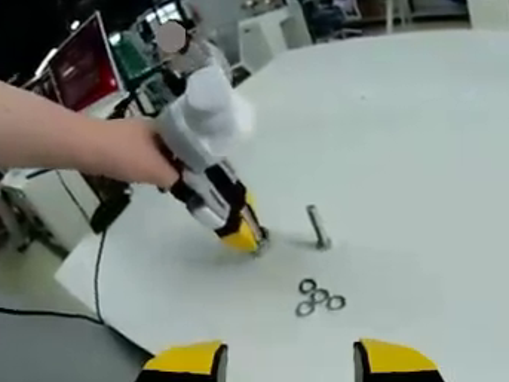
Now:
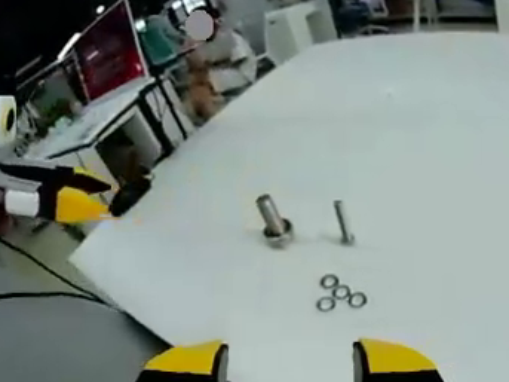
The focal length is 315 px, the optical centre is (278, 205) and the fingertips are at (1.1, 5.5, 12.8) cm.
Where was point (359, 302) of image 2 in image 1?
[338, 304]
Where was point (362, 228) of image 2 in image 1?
[338, 230]
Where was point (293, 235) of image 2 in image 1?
[269, 242]
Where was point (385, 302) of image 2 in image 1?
[362, 304]
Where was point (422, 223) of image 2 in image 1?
[397, 223]
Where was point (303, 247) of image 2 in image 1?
[280, 253]
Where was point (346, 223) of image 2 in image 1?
[321, 227]
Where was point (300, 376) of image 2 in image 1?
out of view
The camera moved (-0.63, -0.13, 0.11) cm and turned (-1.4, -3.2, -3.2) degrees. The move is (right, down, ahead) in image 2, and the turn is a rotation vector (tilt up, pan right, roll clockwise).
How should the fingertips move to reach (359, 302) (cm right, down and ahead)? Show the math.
Match in image 1: (338, 304)
Lens distortion: small
Corrected for the turn = (338, 304) rotated by (1.4, 3.2, 3.2) degrees = (350, 300)
Parallax in x = 350 - 359 = -9 px, too small to triangulate
Depth by eye ≈ 28.8 cm
Right of the camera ≈ 7.9 cm
Down from the camera ≈ 9.4 cm
From the fingertips = (right, down, depth) - fingertips = (7.9, 9.4, 28.8) - (1.1, 5.5, 12.8) = (6.8, 3.9, 16.0) cm
Between the fingers? no
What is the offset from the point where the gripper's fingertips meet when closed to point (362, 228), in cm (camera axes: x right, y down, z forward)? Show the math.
Match in image 1: (338, 230)
Lens distortion: small
Corrected for the turn = (338, 230) rotated by (1.4, 3.2, 3.2) degrees = (355, 226)
Parallax in x = 355 - 362 = -7 px, too small to triangulate
Depth by eye ≈ 36.0 cm
Right of the camera ≈ 9.9 cm
Down from the camera ≈ 2.7 cm
From the fingertips = (right, down, depth) - fingertips = (9.9, 2.7, 36.0) - (1.1, 5.5, 12.8) = (8.8, -2.8, 23.2) cm
Between the fingers? no
